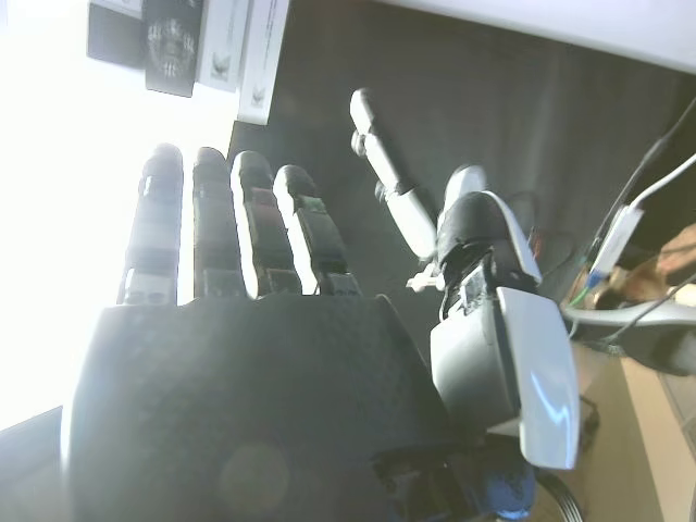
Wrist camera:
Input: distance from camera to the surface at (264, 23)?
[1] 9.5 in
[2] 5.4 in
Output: 1
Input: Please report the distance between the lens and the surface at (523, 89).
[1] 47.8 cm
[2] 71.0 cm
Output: 2
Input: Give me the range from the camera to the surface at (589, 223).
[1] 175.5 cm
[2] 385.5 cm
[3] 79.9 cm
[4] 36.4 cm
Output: 3
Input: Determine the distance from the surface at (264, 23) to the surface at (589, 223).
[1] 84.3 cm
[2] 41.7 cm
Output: 1
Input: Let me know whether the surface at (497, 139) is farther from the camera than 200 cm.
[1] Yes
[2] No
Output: 2
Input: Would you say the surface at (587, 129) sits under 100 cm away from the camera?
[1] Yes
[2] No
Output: 1
